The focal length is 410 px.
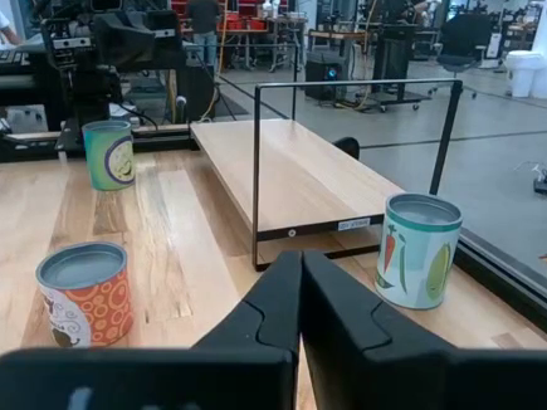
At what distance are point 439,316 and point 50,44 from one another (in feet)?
1.711

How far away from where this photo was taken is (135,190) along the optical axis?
1.884 ft

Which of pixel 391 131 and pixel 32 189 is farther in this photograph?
pixel 391 131

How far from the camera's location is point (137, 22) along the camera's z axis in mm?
520

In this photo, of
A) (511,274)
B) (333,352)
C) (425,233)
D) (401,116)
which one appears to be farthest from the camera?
(401,116)

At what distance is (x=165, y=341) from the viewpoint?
31.6 cm

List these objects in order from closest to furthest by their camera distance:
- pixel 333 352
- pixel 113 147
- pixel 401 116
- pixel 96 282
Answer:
pixel 333 352, pixel 96 282, pixel 113 147, pixel 401 116

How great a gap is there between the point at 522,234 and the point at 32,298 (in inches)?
99.09

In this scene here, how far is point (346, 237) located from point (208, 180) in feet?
0.825

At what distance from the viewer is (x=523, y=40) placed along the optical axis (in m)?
4.937

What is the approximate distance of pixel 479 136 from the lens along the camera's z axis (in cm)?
393.0

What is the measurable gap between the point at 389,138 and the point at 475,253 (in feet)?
11.105

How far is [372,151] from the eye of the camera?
3397 millimetres

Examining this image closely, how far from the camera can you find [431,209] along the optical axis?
14.19 inches

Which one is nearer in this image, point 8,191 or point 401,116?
point 8,191

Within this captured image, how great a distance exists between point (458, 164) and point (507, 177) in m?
0.370

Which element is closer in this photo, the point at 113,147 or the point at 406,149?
the point at 113,147

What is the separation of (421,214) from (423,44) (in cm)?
526.4

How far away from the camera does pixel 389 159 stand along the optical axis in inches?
127.77

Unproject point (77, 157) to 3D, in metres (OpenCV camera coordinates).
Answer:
(-0.339, -0.082, 0.686)

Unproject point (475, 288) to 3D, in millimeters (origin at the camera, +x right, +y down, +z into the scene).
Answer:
(192, 79, 387)

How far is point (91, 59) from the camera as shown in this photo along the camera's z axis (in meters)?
0.523

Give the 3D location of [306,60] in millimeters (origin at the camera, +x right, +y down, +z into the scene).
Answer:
(385, -1698, 4737)
